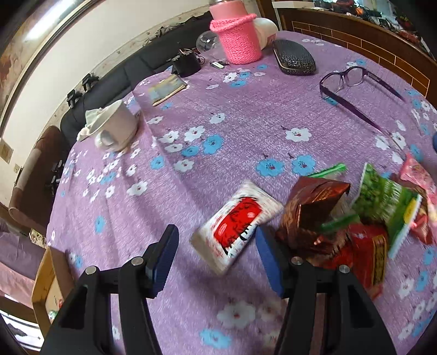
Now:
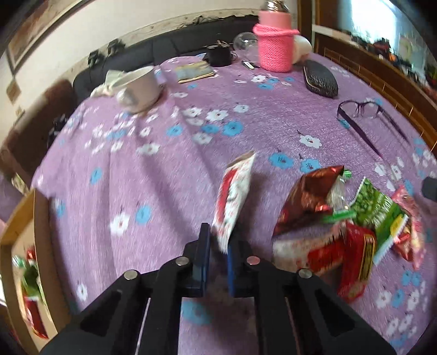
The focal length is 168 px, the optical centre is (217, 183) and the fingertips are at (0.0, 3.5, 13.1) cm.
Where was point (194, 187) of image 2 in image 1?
[187, 220]
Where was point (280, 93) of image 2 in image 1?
[255, 87]
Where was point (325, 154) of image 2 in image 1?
[318, 144]
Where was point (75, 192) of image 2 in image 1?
[86, 243]
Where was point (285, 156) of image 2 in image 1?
[273, 161]
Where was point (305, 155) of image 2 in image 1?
[295, 152]
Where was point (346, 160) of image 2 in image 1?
[342, 143]
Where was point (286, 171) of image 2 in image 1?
[277, 179]
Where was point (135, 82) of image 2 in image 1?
[108, 122]
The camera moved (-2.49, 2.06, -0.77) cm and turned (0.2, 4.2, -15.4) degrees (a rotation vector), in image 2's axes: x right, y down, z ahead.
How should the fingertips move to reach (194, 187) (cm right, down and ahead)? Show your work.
Same point in image 1: (187, 220)
Lens distortion: small
With the camera's turn undone = (187, 220) rotated by (-0.2, -4.2, 15.4) degrees = (165, 210)
Disparity in x = 165 − 194 = -29 px
Pixels from centre = 165 − 217 = -52 px
Depth = (focal length × move right − pixels from centre × move ahead) ÷ disparity = (168 × (-2.49) − (-52) × (-0.77)) ÷ (-29) = (-418.32 − 40.04) ÷ (-29) = -458.36 ÷ (-29) = 15.8 cm
Right of the camera = (x − centre x) × depth ÷ focal length = (194 − 217) × 15.8 ÷ 168 = -2.2 cm
Down from the camera = (y − centre y) × depth ÷ focal length = (187 − 183) × 15.8 ÷ 168 = 0.4 cm
Offset = (right, down, depth) − fingertips = (-2.2, 0.4, 15.8) − (0.0, 3.5, 13.1) = (-2.2, -3.1, 2.7) cm
Would closing now pinch that exact spot? no
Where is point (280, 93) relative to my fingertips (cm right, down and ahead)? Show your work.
Same point in image 1: (255, 87)
Lens distortion: too large to triangulate
Depth ≈ 22.9 cm
Right of the camera ≈ 10.2 cm
Down from the camera ≈ -14.5 cm
Offset = (right, down, depth) − fingertips = (10.2, -14.5, 22.9) − (0.0, 3.5, 13.1) = (10.2, -18.0, 9.8) cm
Would closing now pinch that exact spot? no
